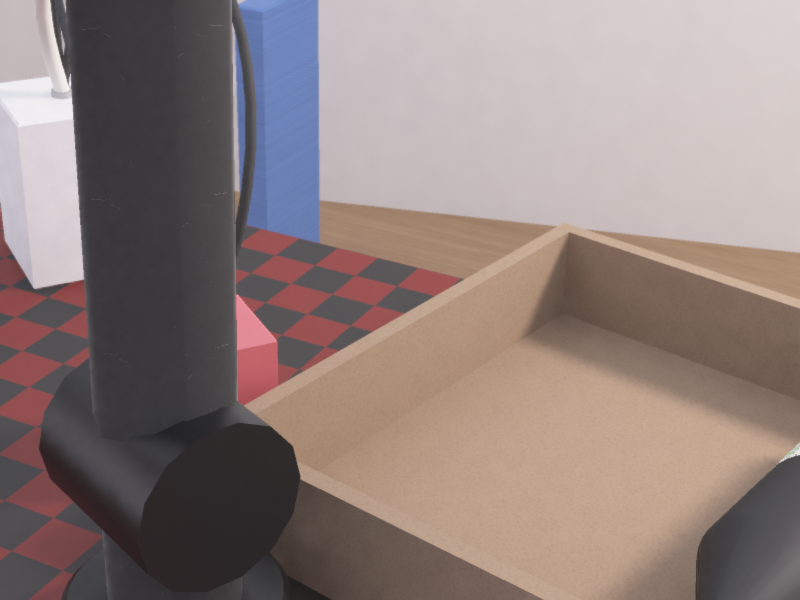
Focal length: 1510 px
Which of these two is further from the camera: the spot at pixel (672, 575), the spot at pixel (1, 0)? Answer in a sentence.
It's the spot at pixel (1, 0).
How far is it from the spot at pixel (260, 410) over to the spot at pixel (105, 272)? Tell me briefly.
Best guess: 238 millimeters.
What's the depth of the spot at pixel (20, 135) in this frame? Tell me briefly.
Maybe 1172 millimeters.
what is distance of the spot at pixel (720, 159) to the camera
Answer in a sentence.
The spot at pixel (720, 159) sits about 3283 millimeters away.
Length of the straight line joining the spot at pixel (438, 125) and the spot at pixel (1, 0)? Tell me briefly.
Straight line: 1057 millimeters.
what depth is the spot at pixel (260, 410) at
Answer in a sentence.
The camera is 935 millimeters from the spot at pixel (260, 410).
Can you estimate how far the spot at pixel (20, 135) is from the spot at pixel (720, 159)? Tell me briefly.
Somewhere around 2340 millimeters.
